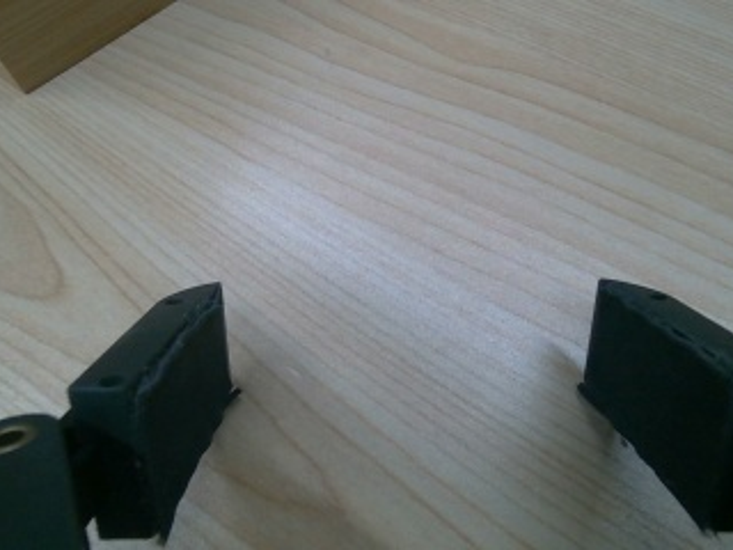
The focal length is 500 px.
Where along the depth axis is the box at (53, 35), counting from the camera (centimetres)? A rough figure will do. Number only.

14

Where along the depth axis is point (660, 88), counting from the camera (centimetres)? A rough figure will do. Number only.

15

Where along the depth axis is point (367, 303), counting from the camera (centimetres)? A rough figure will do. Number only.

11

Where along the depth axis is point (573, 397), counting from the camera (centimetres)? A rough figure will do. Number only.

10

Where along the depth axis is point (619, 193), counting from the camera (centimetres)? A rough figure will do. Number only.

13

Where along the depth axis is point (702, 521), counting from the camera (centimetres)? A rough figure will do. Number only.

6

